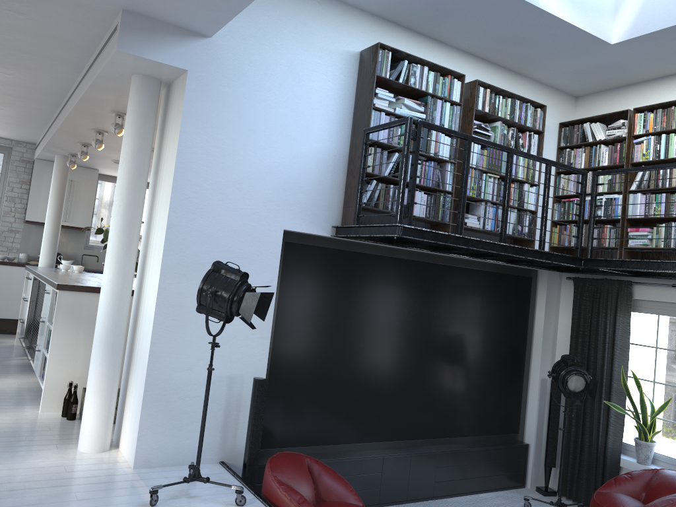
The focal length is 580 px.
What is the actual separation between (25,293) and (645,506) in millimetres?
8541

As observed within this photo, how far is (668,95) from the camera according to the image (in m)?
6.03

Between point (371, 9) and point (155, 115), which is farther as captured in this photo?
point (371, 9)

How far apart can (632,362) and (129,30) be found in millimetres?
5709

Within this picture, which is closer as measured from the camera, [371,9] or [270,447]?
[270,447]

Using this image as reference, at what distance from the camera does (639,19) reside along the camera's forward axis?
5.27m

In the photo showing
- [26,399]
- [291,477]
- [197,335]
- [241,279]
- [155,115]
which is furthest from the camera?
[26,399]

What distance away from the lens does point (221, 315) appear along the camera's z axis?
12.8ft

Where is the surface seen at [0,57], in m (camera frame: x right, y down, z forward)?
(-3.29, -1.68, 5.71)

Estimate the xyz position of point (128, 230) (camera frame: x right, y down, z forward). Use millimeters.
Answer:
(-1667, 5, 4651)

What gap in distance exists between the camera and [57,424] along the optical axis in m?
5.14

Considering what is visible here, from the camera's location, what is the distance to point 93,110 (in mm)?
6144

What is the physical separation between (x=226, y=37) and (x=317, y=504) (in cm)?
365

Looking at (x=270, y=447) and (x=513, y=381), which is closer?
(x=270, y=447)

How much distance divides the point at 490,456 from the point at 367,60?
4268 millimetres

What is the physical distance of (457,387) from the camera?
608 centimetres

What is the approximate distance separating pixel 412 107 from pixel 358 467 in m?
3.32

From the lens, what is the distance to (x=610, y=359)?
6.02 meters

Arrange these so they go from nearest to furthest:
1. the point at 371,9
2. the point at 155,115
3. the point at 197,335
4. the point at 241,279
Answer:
the point at 241,279
the point at 197,335
the point at 155,115
the point at 371,9

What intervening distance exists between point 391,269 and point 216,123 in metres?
2.18

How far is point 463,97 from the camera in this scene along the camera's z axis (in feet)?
19.2

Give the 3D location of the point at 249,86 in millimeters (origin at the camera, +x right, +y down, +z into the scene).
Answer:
(-719, -1168, 4772)

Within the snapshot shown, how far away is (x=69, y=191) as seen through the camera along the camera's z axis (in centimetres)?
1031
